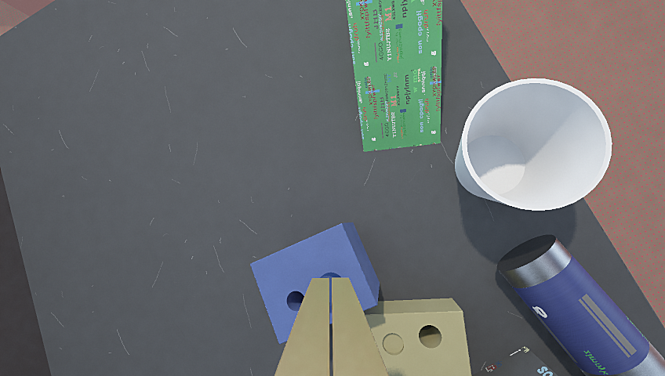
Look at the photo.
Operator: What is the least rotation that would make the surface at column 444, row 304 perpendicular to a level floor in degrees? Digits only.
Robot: 0
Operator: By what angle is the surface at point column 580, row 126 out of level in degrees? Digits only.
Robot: 81
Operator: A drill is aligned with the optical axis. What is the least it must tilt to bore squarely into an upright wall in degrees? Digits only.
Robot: 78
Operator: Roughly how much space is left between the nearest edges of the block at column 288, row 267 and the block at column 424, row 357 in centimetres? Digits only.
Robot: 1.0
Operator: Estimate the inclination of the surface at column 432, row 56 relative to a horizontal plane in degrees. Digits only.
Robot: 36
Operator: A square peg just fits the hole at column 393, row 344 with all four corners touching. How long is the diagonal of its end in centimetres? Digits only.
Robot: 1.6
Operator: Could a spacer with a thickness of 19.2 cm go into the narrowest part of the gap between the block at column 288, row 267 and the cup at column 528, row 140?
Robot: No
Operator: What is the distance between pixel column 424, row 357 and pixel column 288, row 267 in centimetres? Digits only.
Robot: 12.2
